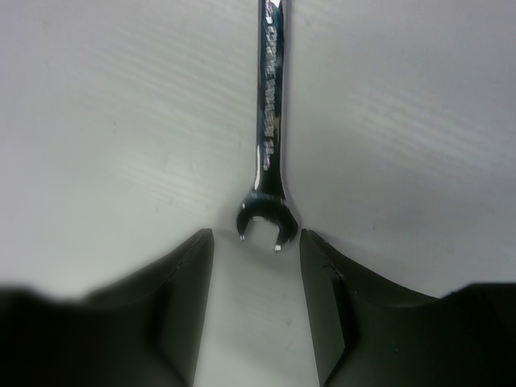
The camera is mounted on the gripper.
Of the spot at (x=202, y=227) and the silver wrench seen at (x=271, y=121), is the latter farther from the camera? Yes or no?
No.
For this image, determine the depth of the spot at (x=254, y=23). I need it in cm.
12.6 centimeters.
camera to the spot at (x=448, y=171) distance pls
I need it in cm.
13.0 centimeters.
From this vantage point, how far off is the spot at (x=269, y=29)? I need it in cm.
12.5 centimeters.
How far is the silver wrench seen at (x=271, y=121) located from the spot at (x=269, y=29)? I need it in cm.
3.6 centimeters.
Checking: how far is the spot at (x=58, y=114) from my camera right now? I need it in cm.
15.3 centimeters.
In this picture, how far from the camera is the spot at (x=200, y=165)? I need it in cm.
14.8 centimeters.
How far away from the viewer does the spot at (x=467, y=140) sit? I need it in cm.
12.6 centimeters.
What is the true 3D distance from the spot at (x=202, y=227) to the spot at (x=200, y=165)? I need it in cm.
3.1 centimeters.
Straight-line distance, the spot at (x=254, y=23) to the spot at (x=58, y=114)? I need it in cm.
10.3 centimeters.
